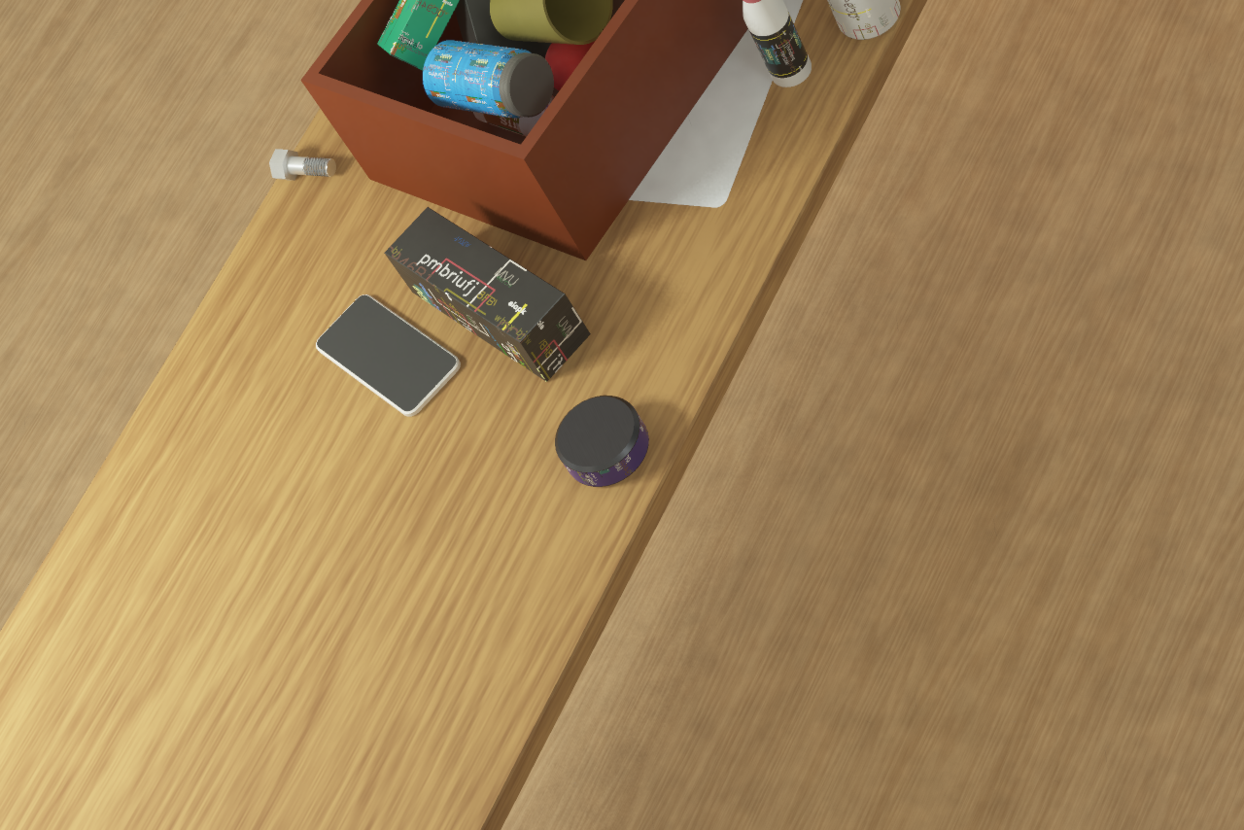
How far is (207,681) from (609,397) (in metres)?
0.472

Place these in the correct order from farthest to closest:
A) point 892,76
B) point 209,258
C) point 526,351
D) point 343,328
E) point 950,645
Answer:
point 209,258, point 892,76, point 950,645, point 343,328, point 526,351

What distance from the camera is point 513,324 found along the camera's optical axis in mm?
2545

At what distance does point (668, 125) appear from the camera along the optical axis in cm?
268.8

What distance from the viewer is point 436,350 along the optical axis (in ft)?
8.684

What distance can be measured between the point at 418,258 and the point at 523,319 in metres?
0.154

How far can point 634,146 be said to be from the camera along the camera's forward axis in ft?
8.705

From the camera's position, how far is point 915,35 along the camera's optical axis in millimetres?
3747

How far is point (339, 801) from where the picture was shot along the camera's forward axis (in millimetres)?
2412

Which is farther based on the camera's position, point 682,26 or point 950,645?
point 950,645

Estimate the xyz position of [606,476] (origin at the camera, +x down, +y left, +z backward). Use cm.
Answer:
(5.8, 1.4, -247.8)

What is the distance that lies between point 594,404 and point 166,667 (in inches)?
19.23

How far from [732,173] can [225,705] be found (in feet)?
2.367

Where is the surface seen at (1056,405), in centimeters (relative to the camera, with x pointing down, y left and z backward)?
(-1.2, -54.8, -334.1)

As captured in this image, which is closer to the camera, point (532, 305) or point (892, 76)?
point (532, 305)

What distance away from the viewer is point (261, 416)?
269.1 cm

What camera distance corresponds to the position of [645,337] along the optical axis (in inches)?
101.37
